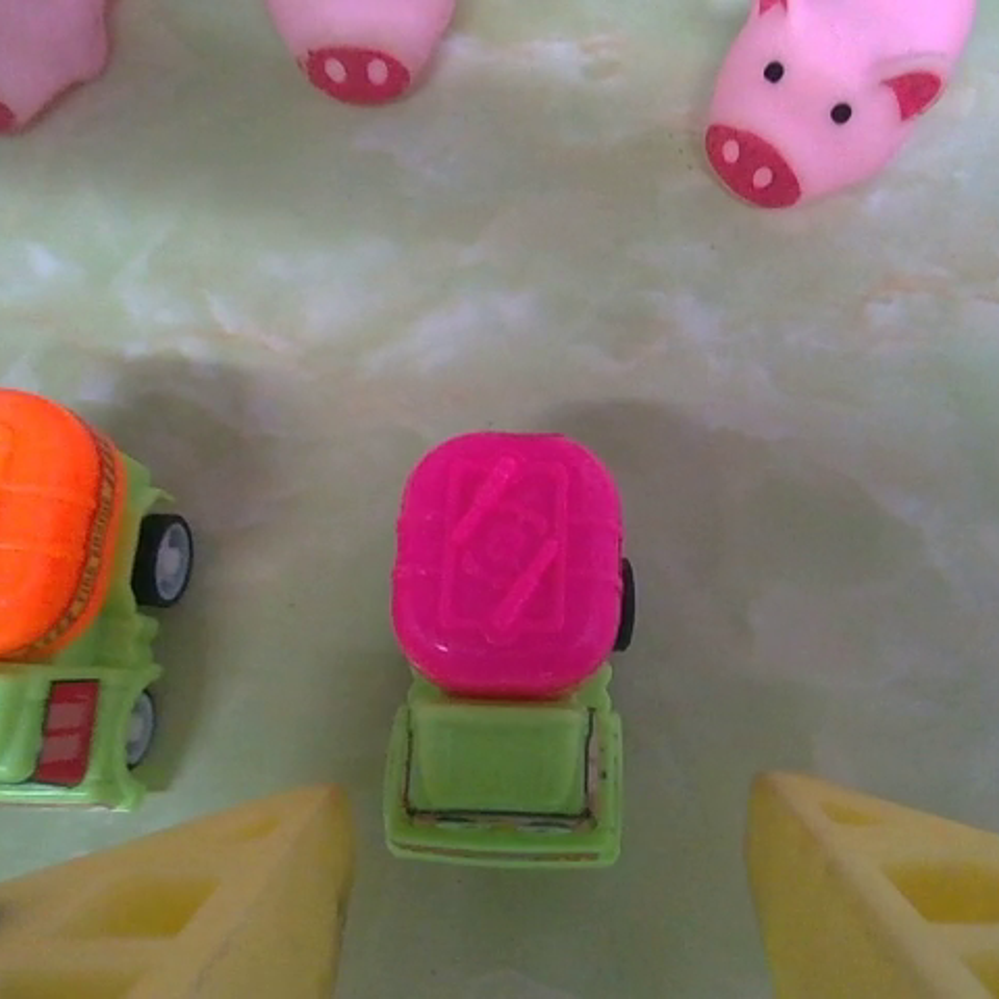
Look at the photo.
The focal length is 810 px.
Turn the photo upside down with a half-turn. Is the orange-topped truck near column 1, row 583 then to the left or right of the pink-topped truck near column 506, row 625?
Right.

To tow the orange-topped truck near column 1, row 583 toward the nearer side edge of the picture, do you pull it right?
No.

